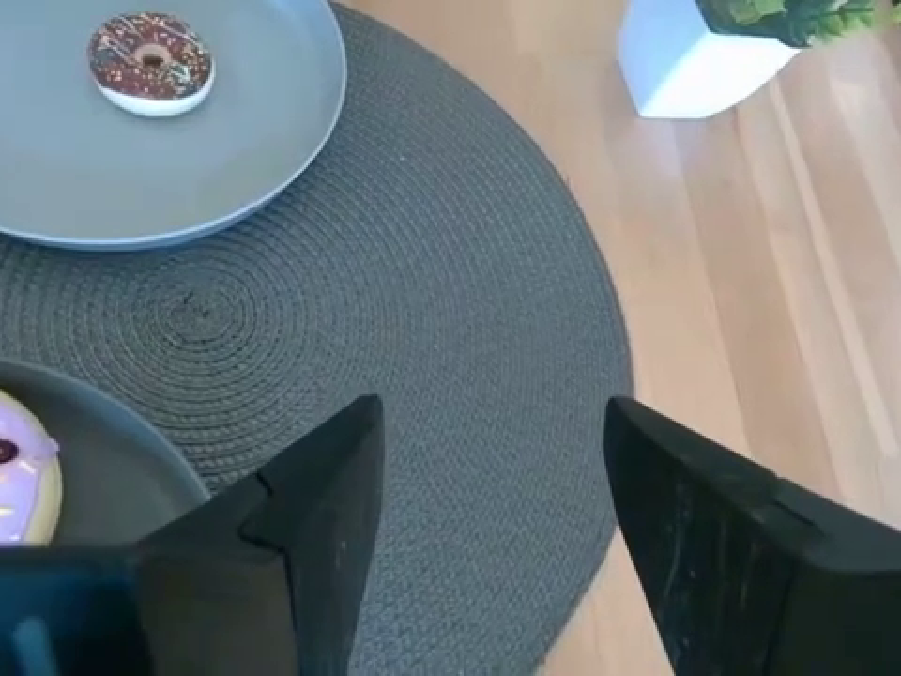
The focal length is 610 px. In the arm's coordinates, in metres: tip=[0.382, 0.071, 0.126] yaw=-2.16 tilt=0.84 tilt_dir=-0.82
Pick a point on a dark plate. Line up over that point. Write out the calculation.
Dark plate: at (132, 485)
Spot straight below the gripper: (375, 541)
Gap right in the picture ≈ -0.082 m
Gap up in the picture ≈ 0.013 m
Picture right, in the arm's axes = (cos(yaw), sin(yaw)) = (cos(-2.16), sin(-2.16)) = (-0.556, -0.831)
Picture up, in the arm's axes = (-sin(yaw), cos(yaw)) = (0.831, -0.556)
Move = gap right * picture right + gap up * picture up = -0.082 * (-0.556, -0.831) + 0.013 * (0.831, -0.556) = (0.056, 0.061) m
Target = tip + move = (0.382, 0.071) + (0.056, 0.061) = (0.438, 0.132) m
Length of the move = sqrt(0.056^2 + 0.061^2) = 0.083 m
Already lined up (within 0.02 m)? 0.083 >= 0.02, so no
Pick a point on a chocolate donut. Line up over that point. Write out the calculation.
Chocolate donut: at (149, 55)
Spot straight below the gripper: (375, 541)
Gap right in the picture ≈ -0.107 m
Gap up in the picture ≈ 0.183 m
Picture right, in the arm's axes = (cos(yaw), sin(yaw)) = (cos(-2.16), sin(-2.16)) = (-0.556, -0.831)
Picture up, in the arm's axes = (-sin(yaw), cos(yaw)) = (0.831, -0.556)
Move = gap right * picture right + gap up * picture up = -0.107 * (-0.556, -0.831) + 0.183 * (0.831, -0.556) = (0.212, -0.013) m
Target = tip + move = (0.382, 0.071) + (0.212, -0.013) = (0.594, 0.058) m
Length of the move = sqrt(0.212^2 + (-0.013)^2) = 0.212 m
Already lined up (within 0.02 m)? 0.212 >= 0.02, so no
